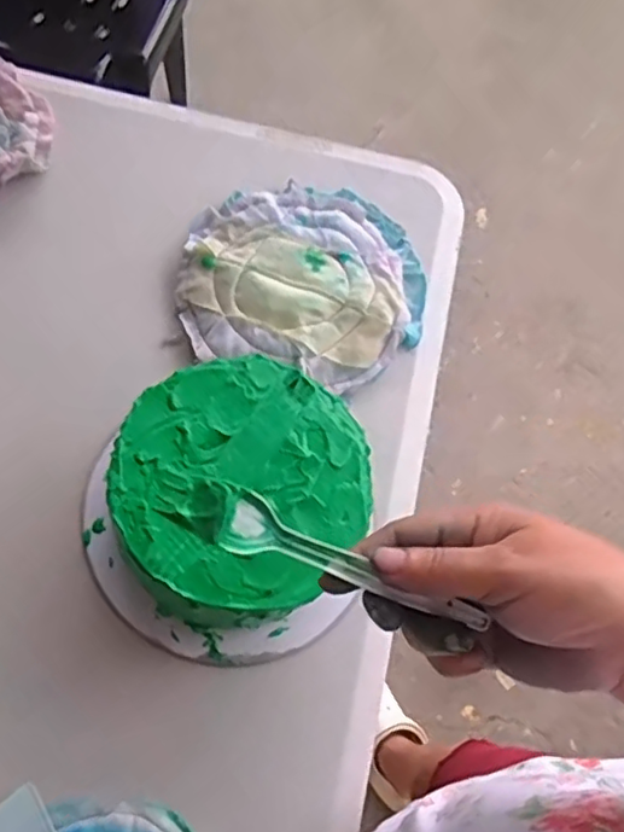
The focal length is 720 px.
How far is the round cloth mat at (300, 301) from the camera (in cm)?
53.2
